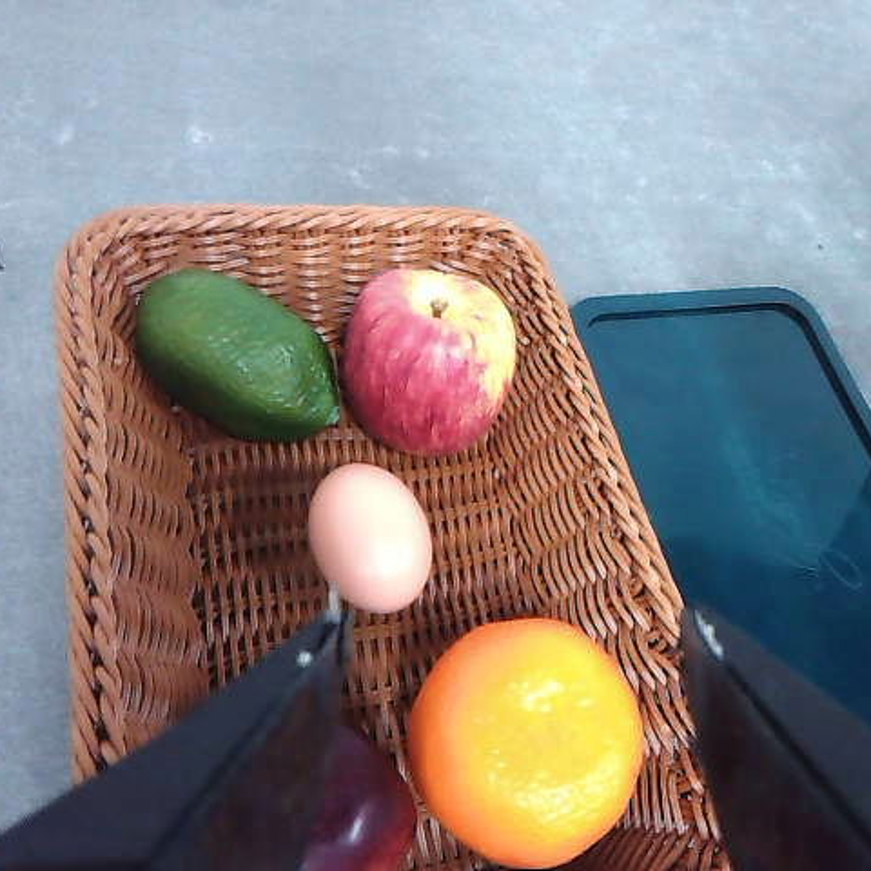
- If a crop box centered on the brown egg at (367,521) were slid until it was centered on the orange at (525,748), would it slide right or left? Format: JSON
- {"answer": "right"}
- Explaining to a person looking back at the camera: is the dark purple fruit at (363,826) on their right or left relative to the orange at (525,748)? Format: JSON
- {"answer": "right"}
